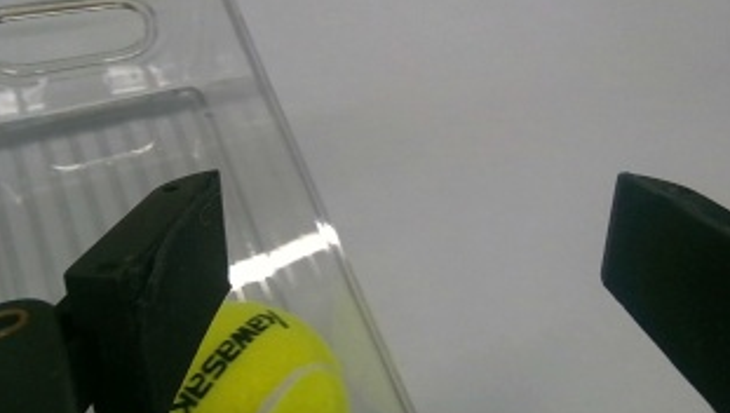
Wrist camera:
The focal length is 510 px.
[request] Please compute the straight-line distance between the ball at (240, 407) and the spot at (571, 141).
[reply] Approx. 0.237 metres
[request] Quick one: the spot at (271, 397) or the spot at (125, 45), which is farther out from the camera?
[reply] The spot at (125, 45)
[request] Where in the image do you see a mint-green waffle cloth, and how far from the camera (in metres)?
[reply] Not in frame
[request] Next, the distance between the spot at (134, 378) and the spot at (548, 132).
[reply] Approx. 0.265 metres
